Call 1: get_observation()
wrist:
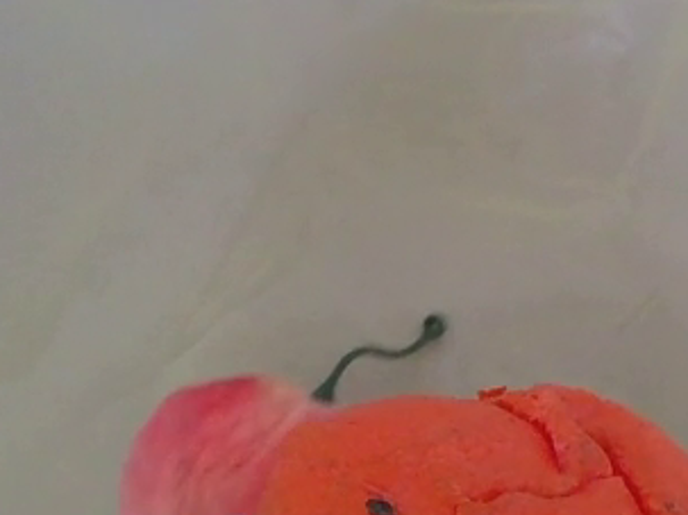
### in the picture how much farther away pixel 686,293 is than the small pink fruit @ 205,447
3.4 cm

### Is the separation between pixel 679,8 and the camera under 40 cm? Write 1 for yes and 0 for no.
1

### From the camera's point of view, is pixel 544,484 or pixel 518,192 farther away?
pixel 518,192

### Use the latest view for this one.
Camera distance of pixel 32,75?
23.2 cm

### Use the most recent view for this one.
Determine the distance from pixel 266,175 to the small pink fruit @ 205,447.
8.3 cm

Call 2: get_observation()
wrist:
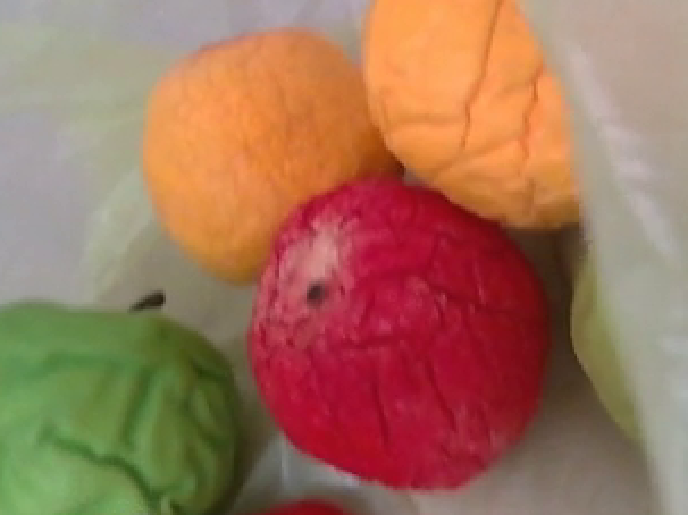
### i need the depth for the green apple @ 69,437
19.8 cm

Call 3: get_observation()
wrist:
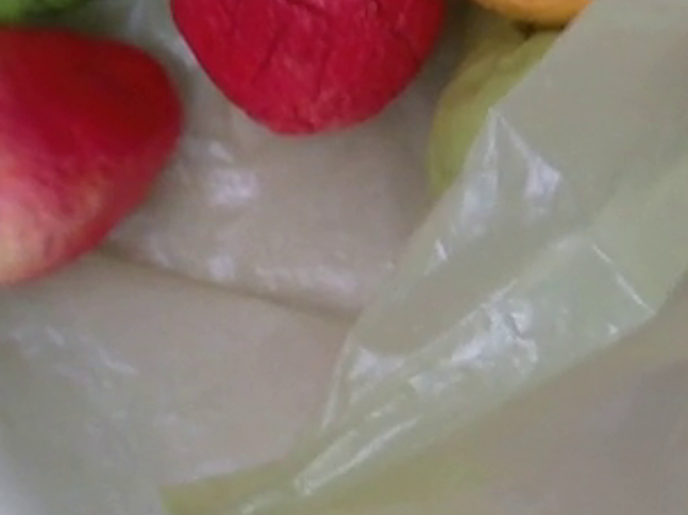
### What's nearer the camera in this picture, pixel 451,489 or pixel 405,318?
pixel 405,318

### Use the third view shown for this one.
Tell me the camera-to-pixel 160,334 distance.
25.0 cm

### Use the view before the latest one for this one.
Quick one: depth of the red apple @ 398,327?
17.2 cm

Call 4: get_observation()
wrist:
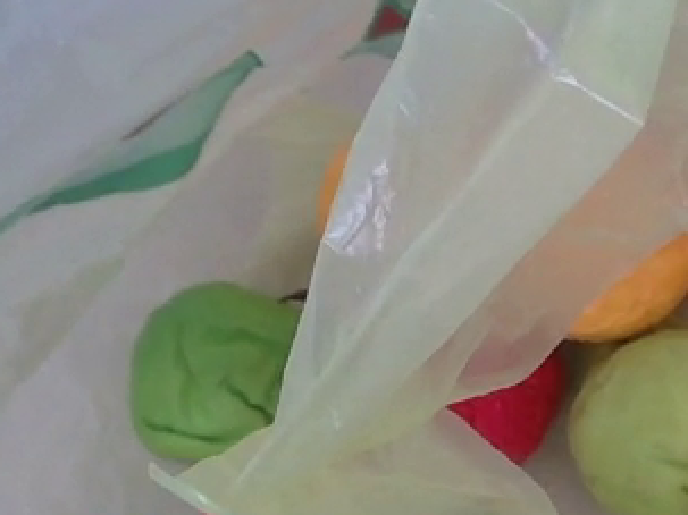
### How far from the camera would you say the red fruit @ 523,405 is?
26.6 cm

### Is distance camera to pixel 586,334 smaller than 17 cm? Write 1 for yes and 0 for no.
0

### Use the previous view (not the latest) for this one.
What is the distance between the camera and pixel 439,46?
24.7 cm

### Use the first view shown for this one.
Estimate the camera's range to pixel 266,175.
20.2 cm

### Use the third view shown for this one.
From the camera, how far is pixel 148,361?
24.9 cm

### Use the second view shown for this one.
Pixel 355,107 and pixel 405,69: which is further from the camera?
pixel 355,107

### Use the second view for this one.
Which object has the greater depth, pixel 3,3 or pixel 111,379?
pixel 3,3

